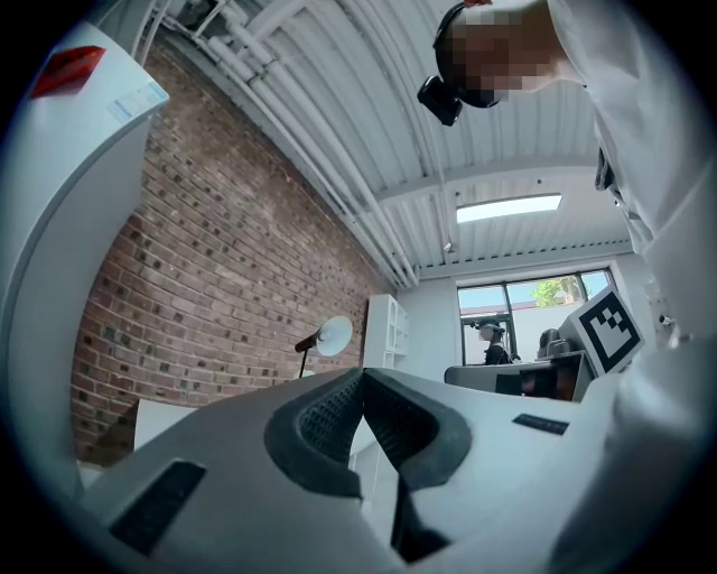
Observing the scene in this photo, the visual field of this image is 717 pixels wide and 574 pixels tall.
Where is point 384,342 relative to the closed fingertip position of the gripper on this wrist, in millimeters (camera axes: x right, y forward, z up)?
(261, 1648, -569)

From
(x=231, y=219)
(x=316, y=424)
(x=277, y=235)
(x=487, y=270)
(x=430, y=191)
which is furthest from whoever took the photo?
(x=487, y=270)

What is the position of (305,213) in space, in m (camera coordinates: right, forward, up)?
(-0.462, 1.341, 0.605)

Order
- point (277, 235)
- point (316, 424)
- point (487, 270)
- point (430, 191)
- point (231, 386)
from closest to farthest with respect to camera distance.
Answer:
point (316, 424), point (231, 386), point (277, 235), point (430, 191), point (487, 270)

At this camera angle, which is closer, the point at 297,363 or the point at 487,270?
the point at 297,363

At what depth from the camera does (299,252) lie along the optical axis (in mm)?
1252

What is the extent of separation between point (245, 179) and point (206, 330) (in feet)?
3.001

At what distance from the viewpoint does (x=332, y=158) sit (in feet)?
4.193

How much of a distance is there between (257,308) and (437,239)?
253.0 cm

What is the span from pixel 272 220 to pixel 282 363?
0.968 metres

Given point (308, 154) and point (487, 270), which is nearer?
point (308, 154)

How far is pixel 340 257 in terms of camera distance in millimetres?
1736

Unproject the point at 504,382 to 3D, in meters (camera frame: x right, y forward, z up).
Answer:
(0.124, 0.107, -0.084)

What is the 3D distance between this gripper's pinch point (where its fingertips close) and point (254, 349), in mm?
1011

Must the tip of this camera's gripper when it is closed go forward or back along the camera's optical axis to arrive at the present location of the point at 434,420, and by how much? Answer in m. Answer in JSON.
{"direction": "back", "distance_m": 0.061}

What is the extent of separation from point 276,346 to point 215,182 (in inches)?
41.24

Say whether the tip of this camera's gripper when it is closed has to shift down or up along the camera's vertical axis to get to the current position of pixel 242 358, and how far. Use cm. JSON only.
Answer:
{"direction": "down", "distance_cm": 34.9}

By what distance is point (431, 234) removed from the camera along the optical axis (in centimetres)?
237.9

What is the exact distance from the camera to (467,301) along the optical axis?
9.354ft

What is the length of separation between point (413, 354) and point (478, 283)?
1.807 metres

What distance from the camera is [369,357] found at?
175.8 cm

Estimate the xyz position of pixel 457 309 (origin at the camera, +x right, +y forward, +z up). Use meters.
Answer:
(1.675, 2.653, -0.434)

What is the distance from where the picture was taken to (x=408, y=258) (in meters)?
2.944

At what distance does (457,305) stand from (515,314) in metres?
1.153

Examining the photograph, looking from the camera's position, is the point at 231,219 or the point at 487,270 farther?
the point at 487,270

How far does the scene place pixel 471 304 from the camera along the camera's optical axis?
9.201ft

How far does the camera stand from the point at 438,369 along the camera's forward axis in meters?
2.381
